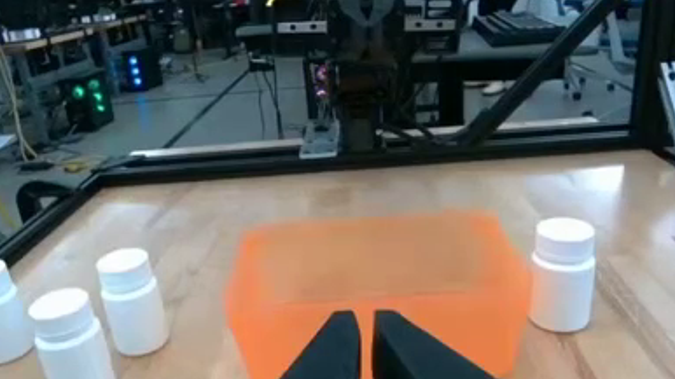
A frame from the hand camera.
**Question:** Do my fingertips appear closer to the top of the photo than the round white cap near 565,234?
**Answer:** No.

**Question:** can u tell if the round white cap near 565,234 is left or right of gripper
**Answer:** right

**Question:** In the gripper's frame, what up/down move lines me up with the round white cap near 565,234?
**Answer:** Down 7.4 centimeters.

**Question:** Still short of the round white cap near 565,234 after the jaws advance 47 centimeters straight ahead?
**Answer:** No.

